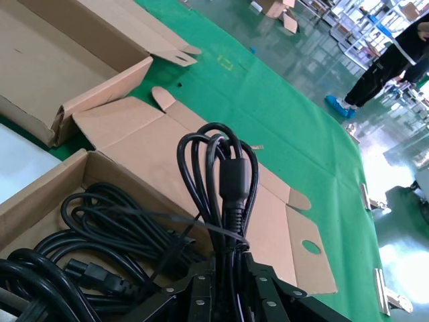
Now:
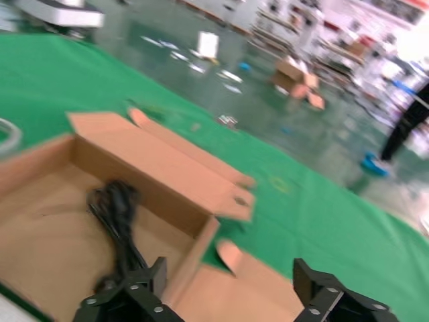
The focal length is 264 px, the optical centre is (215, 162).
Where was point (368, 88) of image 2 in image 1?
[344, 20]
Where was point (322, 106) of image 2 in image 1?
[294, 31]
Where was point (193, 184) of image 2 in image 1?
[133, 31]
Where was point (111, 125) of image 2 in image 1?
out of view
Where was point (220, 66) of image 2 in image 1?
out of view
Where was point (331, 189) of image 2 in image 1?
[275, 80]
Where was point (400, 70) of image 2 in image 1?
[379, 3]
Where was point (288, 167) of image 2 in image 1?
[238, 53]
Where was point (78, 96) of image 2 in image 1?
out of view
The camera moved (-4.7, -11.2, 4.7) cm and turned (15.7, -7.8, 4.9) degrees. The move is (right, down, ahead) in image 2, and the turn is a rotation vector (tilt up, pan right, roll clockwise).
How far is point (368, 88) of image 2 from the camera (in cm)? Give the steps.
Match in image 1: (344, 20)
Lens distortion: small
Without the rotation = (344, 20) rotated by (-15.7, 7.8, -4.9) degrees = (365, 85)
Parallax in x = 365 - 368 = -3 px, too small to triangulate
Depth ≈ 610.6 cm
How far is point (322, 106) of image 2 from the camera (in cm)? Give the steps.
Match in image 1: (294, 31)
Lens distortion: small
Without the rotation = (294, 31) rotated by (-15.7, 7.8, -4.9) degrees = (317, 101)
Parallax in x = 317 - 322 = -5 px, too small to triangulate
Depth ≈ 461.2 cm
